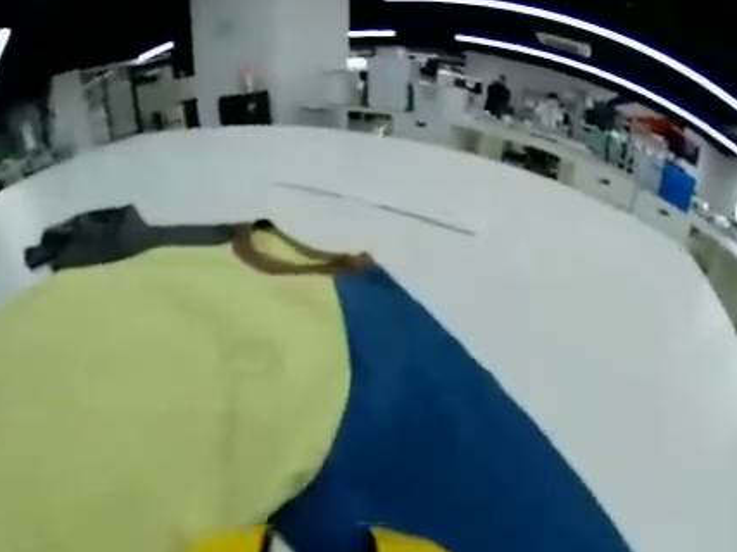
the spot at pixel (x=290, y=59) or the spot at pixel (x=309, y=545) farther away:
The spot at pixel (x=290, y=59).
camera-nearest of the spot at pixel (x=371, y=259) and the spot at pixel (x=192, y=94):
The spot at pixel (x=371, y=259).
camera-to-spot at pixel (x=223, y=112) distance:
8 ft.
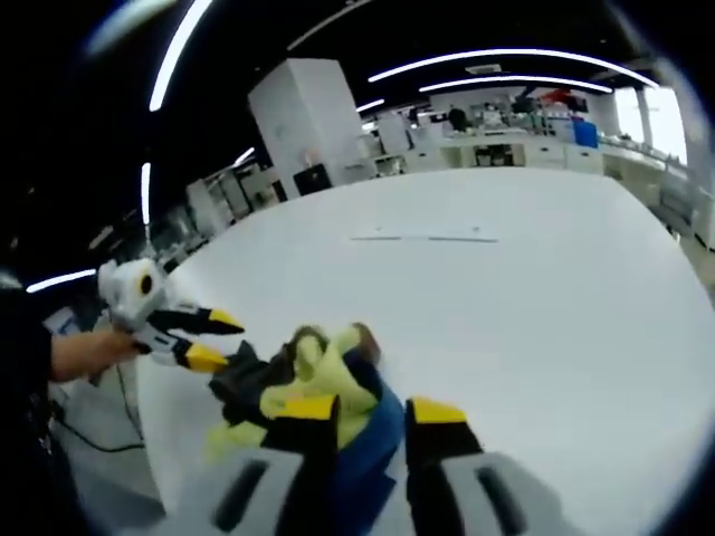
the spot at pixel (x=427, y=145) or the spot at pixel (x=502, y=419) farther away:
The spot at pixel (x=427, y=145).
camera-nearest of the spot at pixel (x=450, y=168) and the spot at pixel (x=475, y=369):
The spot at pixel (x=475, y=369).
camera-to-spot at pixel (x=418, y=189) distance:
2 ft.
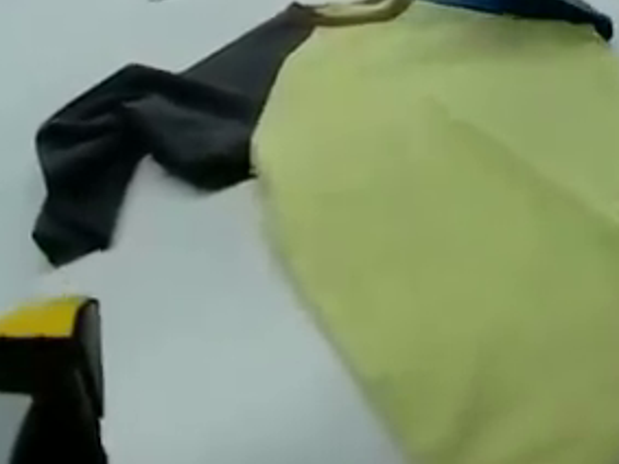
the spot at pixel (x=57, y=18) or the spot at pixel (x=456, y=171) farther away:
The spot at pixel (x=57, y=18).
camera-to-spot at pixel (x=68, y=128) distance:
1 ft.
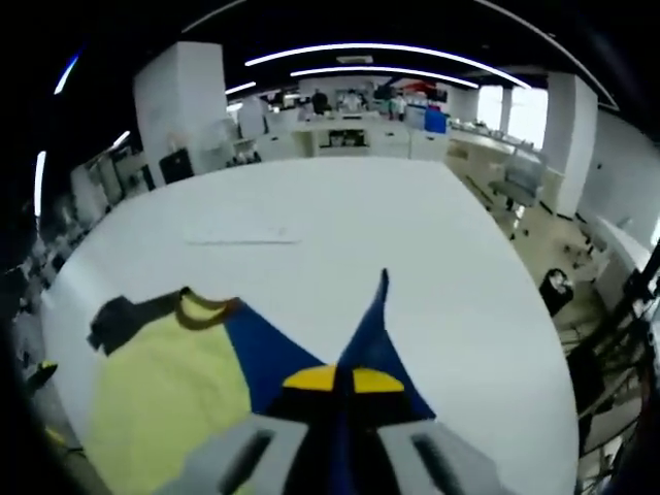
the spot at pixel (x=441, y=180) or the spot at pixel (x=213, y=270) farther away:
The spot at pixel (x=441, y=180).
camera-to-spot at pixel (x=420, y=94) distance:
12 ft.
